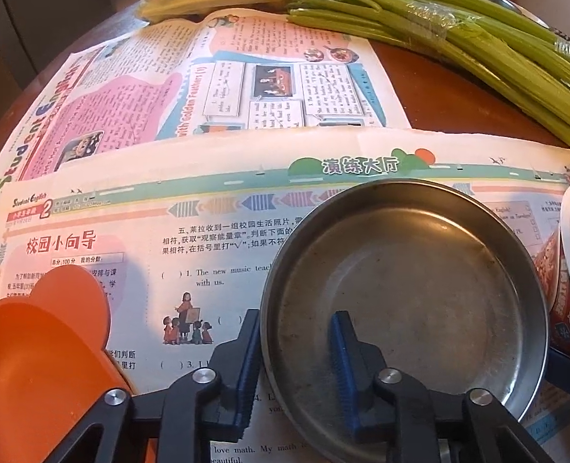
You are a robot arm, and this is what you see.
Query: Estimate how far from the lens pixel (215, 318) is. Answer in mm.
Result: 130 mm
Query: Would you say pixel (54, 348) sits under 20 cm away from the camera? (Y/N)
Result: Y
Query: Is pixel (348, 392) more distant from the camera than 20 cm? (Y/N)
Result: N
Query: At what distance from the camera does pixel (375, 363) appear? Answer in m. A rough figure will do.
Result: 0.09 m
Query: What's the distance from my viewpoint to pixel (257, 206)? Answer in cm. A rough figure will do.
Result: 16 cm
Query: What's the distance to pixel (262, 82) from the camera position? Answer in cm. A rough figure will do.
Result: 21 cm
